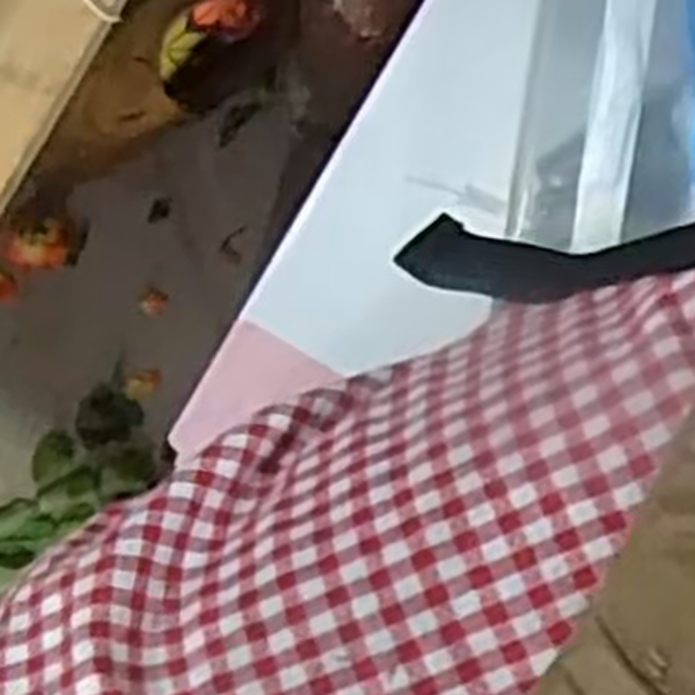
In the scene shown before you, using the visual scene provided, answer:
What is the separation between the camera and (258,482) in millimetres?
393

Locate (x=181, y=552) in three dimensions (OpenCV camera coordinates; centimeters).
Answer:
(-4.9, 6.1, 37.2)

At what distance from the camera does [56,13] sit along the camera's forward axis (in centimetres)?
57.2

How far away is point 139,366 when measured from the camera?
86.4cm

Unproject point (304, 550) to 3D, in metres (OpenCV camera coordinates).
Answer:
(-0.012, 0.056, 0.349)

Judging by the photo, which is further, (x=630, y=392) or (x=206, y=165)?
(x=206, y=165)

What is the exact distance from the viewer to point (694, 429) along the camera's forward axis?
274mm

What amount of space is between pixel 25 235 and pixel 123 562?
0.55m

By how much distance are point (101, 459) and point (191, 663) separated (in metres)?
0.52

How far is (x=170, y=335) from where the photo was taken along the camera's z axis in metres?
0.87

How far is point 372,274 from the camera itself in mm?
512

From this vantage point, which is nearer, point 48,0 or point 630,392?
point 630,392

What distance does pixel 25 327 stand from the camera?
85.6cm

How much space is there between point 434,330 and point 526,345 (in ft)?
0.46

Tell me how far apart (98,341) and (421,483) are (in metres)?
0.55

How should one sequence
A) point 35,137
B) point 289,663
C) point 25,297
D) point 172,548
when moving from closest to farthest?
point 289,663
point 172,548
point 35,137
point 25,297

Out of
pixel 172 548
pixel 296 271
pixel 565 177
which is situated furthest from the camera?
pixel 296 271

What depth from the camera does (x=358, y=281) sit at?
0.51 metres

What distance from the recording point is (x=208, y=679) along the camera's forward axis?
0.34 m

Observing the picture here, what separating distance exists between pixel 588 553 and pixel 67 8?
0.38 metres

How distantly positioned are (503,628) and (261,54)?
0.60 metres

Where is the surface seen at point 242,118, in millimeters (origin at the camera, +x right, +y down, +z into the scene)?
(-75, -164, 899)

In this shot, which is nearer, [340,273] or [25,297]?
[340,273]
